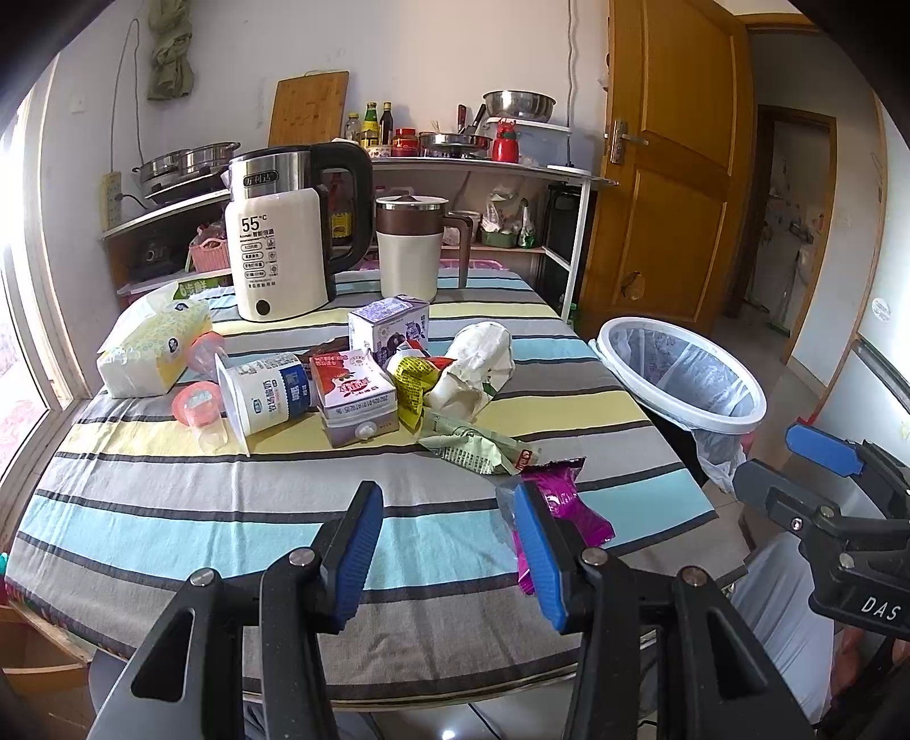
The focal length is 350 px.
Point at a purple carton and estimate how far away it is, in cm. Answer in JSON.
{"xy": [389, 331], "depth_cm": 29.7}
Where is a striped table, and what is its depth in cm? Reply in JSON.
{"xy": [170, 513], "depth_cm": 16.9}
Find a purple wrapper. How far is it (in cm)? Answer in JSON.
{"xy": [563, 496], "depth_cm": 16.2}
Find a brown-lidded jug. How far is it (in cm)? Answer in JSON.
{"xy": [409, 251], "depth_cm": 38.9}
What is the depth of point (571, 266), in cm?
107.8
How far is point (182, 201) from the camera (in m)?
0.731
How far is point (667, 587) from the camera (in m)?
0.065
